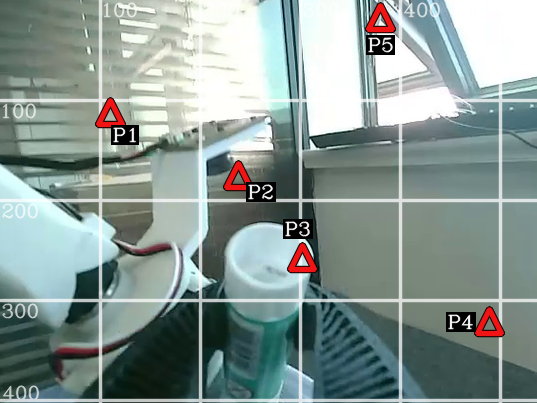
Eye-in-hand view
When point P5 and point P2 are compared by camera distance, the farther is point P5.
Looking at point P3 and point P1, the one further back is point P1.
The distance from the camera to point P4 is 0.528 metres.
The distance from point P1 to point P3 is 0.602 metres.
